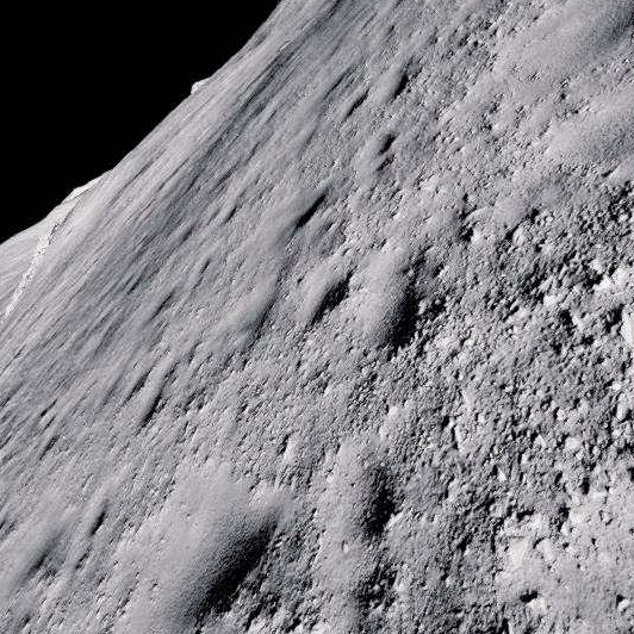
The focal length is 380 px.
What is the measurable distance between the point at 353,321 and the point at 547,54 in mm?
3234

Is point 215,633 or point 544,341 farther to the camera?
point 215,633

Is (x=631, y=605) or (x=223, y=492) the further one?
(x=223, y=492)

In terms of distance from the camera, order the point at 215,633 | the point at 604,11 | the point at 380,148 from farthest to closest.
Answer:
the point at 380,148
the point at 604,11
the point at 215,633

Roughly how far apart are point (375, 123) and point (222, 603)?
5.65 metres

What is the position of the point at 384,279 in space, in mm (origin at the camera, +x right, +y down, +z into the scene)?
(636, -362, 3509)

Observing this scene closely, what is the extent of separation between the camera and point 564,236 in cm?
244

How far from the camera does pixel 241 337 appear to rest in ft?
16.0

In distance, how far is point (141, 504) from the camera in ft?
14.8

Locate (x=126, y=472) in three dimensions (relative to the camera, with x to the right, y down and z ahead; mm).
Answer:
(-2389, 1945, 5154)

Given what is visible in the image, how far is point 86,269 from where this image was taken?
62.5 ft

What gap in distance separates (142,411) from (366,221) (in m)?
4.24

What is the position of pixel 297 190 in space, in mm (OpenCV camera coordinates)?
(-306, -2083, 6110)

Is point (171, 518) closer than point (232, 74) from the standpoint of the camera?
Yes

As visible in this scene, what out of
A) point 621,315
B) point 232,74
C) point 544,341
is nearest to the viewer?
point 621,315

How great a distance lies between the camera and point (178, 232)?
10302 mm

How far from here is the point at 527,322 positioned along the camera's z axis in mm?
2354

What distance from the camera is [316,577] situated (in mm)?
2566

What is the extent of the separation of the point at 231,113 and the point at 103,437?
14.4 m

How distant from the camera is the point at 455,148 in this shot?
12.2ft

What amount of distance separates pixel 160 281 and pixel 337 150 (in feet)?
17.4

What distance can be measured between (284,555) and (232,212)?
655 cm

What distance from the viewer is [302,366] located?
373 centimetres
